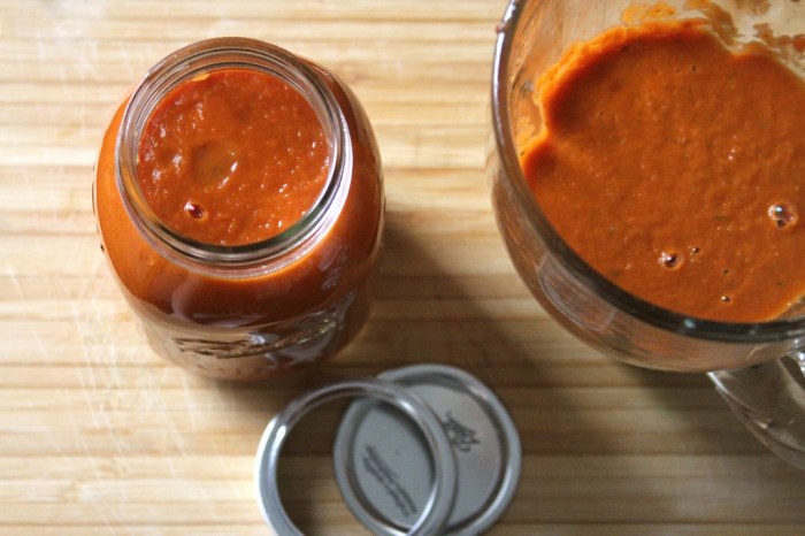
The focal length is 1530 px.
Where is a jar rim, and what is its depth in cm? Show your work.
Position in the image: (216, 62)
Edges: (212, 39), (253, 274)
Span in pixels = √((253 - 212)² + (274 - 39)²) = 239 px
Physical span ≈ 7.3 cm
Depth = focal length · physical span / span in pixels = 1530 · 7.3 / 239 = 46.7 cm
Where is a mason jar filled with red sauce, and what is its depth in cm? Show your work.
Position in the image: (242, 208)
Edges: (219, 40), (265, 376)
Span in pixels = √((265 - 219)² + (376 - 40)²) = 339 px
Physical span ≈ 10.6 cm
Depth = focal length · physical span / span in pixels = 1530 · 10.6 / 339 = 47.8 cm
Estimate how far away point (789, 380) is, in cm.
53.0
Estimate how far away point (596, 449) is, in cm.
54.4
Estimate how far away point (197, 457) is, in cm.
54.0
